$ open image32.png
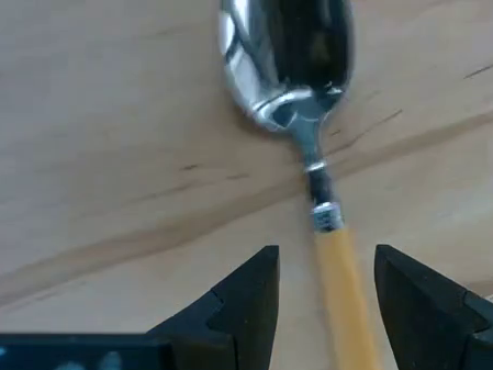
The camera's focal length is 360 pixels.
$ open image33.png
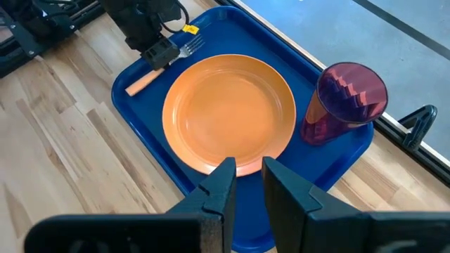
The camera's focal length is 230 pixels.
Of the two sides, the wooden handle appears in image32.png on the right.
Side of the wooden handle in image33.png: left.
